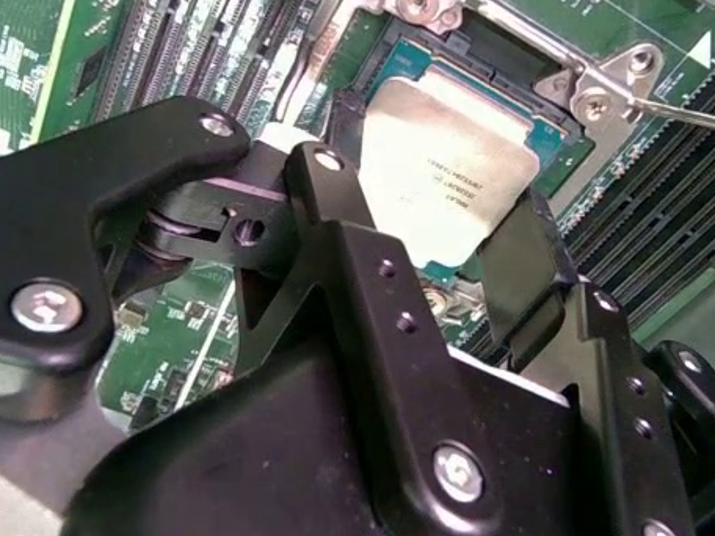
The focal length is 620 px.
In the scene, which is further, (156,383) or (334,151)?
(156,383)

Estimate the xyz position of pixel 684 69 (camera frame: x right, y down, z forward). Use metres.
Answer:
(0.074, -0.045, 0.133)

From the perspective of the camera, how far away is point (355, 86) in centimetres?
13.9

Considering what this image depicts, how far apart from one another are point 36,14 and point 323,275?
0.10 metres

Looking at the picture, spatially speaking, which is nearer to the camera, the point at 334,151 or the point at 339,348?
the point at 339,348

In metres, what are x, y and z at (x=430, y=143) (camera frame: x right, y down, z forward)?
(0.017, -0.028, 0.139)

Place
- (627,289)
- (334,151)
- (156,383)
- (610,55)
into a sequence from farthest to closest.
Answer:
(156,383) → (627,289) → (610,55) → (334,151)

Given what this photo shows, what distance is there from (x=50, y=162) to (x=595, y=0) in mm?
109

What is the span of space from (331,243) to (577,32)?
82 millimetres

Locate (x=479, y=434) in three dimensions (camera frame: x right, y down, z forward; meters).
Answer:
(0.014, 0.019, 0.070)

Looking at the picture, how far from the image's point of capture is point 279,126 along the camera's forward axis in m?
0.14

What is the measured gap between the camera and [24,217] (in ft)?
0.23

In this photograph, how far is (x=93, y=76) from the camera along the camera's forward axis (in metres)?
0.13

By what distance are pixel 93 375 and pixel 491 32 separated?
105 mm

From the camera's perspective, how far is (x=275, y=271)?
113 millimetres

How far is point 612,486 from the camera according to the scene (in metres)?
0.08

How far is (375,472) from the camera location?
6.6cm

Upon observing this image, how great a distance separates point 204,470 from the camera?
0.06 m

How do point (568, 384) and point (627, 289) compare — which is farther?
point (627, 289)

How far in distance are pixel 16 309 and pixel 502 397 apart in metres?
0.06

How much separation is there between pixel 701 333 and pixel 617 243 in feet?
0.13

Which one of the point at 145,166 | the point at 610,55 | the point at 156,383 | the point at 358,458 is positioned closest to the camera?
the point at 358,458

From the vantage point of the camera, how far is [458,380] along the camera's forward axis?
0.248 ft
